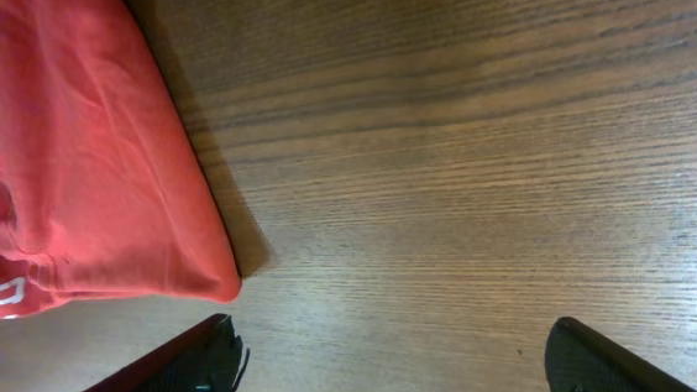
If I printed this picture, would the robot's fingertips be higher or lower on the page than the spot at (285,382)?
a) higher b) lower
a) higher
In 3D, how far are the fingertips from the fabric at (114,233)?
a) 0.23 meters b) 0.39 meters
a) 0.23 meters
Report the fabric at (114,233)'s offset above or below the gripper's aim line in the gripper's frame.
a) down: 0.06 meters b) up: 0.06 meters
a) down: 0.06 meters
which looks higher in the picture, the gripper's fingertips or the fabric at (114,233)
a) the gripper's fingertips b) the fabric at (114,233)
b) the fabric at (114,233)
